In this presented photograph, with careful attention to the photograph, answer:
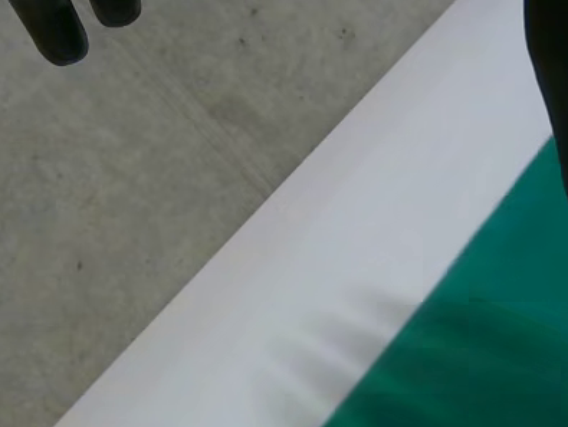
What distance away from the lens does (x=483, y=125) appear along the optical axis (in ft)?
1.265

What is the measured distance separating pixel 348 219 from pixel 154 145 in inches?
11.14

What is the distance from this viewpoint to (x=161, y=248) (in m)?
0.634

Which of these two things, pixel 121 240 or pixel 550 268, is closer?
pixel 550 268

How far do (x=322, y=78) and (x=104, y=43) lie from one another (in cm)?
26.1

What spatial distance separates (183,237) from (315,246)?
24.2 cm

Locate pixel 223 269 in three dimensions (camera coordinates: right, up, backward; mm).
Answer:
(-62, -57, -581)

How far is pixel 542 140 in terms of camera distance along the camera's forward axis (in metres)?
0.319

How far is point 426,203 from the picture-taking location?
0.362m

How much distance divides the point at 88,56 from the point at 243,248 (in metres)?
0.263

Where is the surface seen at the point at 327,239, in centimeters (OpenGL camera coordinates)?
(3.3, -2.0, -43.7)

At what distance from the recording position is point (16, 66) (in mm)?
572

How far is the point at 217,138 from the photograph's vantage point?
652 millimetres

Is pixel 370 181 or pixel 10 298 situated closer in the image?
pixel 370 181

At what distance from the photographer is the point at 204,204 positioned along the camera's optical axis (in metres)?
0.650

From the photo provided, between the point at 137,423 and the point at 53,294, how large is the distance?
22.1cm

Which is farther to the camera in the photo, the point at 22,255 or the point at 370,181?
the point at 22,255

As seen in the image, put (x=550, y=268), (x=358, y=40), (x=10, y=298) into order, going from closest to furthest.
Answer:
(x=550, y=268), (x=10, y=298), (x=358, y=40)

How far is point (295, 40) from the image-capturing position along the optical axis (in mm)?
681

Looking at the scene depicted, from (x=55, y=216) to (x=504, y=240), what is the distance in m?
0.469

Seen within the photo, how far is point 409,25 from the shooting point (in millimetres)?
739

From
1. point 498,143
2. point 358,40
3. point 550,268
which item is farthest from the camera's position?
point 358,40

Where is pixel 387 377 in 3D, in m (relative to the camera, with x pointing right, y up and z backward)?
(0.048, -0.076, -0.264)
